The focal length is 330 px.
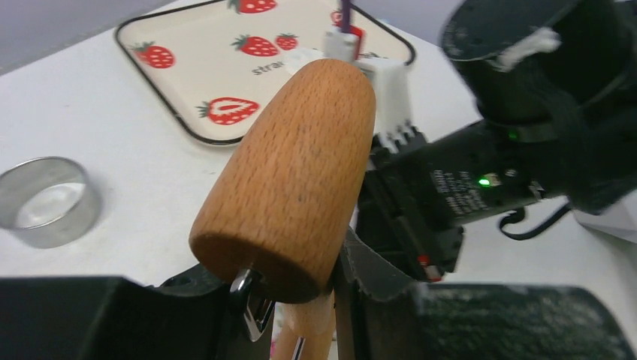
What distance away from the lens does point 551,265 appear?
31.7 centimetres

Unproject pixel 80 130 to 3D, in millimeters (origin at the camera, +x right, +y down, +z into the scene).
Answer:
(-247, -57, 336)

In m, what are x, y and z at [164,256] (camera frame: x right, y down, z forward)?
(-0.128, 0.061, 0.272)

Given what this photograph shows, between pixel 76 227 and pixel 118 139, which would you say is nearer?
pixel 76 227

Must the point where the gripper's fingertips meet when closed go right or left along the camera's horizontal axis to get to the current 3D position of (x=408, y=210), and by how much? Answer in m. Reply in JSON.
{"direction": "right", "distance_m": 0.059}

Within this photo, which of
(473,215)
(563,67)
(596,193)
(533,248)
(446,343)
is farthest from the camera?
(533,248)

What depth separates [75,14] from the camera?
0.436 metres

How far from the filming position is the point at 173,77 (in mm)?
394

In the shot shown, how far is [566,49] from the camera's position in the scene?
110mm

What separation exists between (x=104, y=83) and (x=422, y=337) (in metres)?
0.456

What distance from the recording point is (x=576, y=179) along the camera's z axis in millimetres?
145

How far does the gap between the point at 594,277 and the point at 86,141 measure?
20.66 inches

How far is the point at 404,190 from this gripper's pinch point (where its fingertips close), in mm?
70

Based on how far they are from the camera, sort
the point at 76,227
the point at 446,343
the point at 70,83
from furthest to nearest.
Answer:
the point at 70,83 → the point at 76,227 → the point at 446,343

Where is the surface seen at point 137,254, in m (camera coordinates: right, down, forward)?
(-0.150, 0.059, 0.270)

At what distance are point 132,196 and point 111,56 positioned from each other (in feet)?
0.732

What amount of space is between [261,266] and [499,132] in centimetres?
14.4

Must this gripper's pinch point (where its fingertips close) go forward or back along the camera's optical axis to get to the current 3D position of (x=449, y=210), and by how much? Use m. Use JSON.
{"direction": "forward", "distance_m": 0.039}

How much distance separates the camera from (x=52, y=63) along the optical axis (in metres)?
0.387

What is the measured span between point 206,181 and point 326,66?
0.255m

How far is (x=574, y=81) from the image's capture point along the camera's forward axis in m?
0.118

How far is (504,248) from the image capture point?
32.0cm

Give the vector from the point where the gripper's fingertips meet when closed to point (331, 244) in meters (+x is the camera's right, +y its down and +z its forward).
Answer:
(0.008, -0.003, -0.076)

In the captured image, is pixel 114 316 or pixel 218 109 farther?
pixel 218 109

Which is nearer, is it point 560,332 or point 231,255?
point 560,332

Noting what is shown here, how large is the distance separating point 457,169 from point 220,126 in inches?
10.33

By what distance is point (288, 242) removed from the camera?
67mm
